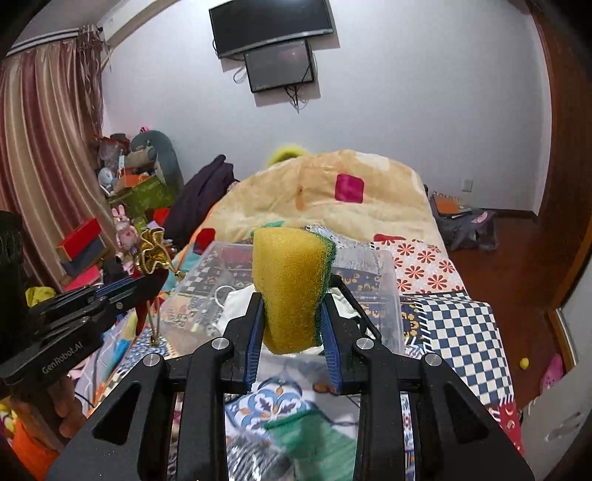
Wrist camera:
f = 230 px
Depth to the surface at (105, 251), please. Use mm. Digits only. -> 941
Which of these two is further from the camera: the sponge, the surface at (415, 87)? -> surface at (415, 87)
